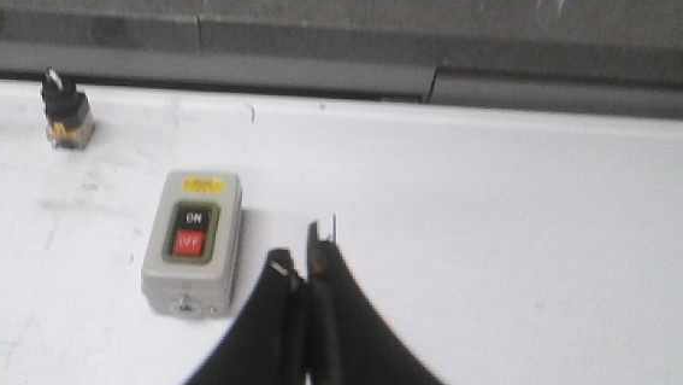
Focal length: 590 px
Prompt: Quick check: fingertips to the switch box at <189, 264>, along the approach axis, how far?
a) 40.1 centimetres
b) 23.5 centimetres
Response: b)

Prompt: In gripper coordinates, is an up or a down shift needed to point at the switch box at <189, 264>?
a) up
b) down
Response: b)

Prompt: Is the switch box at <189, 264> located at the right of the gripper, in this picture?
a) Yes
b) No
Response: b)

